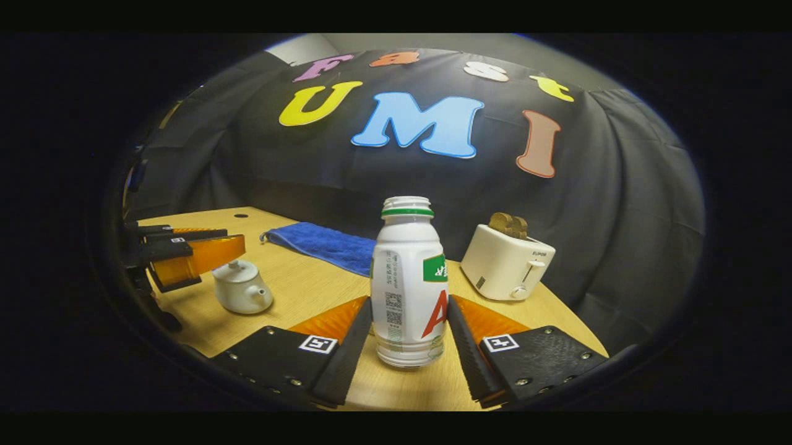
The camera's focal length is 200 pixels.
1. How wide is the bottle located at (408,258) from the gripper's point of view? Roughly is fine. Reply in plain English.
The true width of the bottle located at (408,258) is 2 inches.
